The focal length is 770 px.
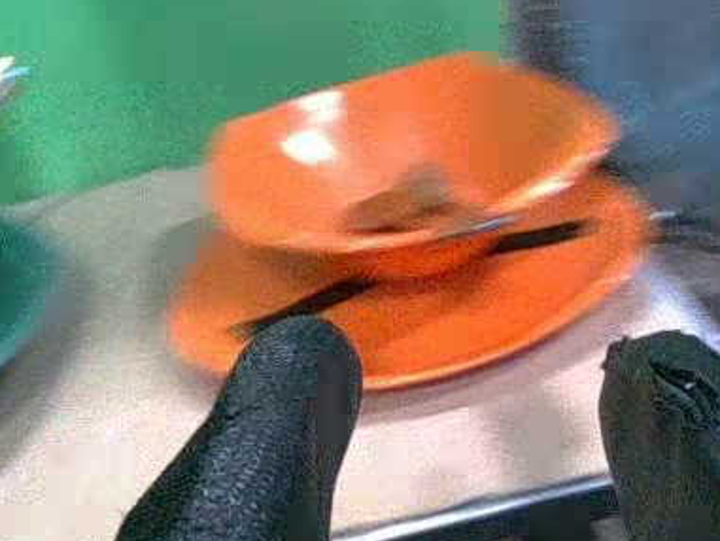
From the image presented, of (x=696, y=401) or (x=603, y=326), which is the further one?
(x=603, y=326)

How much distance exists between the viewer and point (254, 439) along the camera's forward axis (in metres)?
0.069

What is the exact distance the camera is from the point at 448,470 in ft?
0.892

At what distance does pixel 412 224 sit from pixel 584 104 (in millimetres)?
98

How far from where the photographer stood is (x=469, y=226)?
0.303 meters

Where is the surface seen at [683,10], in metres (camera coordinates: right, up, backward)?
(0.246, 0.198, -0.576)

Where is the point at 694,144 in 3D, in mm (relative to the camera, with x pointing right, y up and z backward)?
(286, 107, -643)

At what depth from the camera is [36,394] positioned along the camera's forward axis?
1.168 feet

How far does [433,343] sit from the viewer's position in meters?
0.313

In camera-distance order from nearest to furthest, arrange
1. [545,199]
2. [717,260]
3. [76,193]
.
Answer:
[545,199] → [76,193] → [717,260]

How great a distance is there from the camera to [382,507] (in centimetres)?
26.6

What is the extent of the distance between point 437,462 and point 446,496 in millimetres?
16

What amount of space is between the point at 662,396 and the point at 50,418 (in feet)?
1.032

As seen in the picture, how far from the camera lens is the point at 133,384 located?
0.348m

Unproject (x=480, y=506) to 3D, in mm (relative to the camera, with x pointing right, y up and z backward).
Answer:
(41, -79, -256)

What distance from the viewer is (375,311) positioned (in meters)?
0.342

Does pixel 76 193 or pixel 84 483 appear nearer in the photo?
pixel 84 483

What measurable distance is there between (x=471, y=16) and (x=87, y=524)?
1.256 feet

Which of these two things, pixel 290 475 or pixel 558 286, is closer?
pixel 290 475

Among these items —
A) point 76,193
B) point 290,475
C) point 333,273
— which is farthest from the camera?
point 76,193

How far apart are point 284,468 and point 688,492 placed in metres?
0.038

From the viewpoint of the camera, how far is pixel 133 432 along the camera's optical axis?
32.4 centimetres

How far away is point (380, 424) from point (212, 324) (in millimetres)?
101
